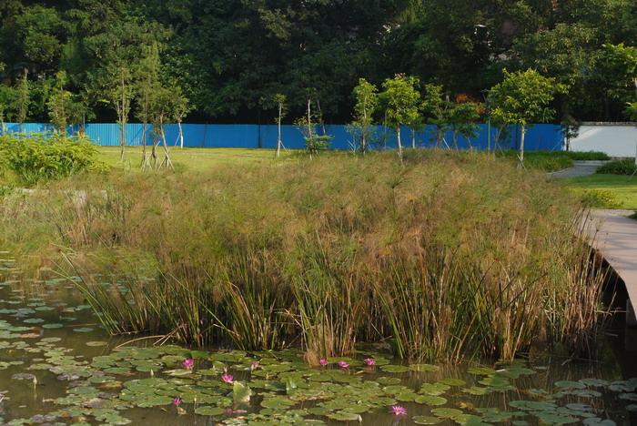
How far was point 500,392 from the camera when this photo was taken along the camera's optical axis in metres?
4.71

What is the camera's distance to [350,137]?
38531 mm

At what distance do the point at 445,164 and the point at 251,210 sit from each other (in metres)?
6.02

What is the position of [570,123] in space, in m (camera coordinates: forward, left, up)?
(29.03, -9.73, 3.47)

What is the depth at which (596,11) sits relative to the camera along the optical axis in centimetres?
2822

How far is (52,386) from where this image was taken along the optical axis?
467 centimetres

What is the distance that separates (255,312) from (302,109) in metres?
34.9

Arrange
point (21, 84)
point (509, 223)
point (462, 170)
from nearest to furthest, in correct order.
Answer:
point (509, 223) → point (462, 170) → point (21, 84)

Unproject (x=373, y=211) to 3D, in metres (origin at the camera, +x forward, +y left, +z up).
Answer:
(5.95, -0.44, 0.01)

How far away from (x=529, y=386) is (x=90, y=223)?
552 cm

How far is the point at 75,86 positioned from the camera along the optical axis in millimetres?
43750

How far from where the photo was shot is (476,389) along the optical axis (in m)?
4.70

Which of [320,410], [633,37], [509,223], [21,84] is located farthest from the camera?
[21,84]

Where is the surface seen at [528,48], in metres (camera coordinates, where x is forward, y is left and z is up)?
(28.11, -7.86, 6.15)

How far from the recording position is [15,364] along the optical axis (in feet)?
16.6

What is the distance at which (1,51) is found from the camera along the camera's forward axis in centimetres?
4197

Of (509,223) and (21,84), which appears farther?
(21,84)

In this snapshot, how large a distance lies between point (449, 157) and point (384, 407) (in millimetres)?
11089

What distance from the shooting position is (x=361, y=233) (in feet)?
18.8

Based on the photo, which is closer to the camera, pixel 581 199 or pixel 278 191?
pixel 278 191

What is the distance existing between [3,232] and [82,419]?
19.9 feet

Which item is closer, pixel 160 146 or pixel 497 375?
pixel 497 375

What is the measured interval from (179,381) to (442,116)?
23.7 meters
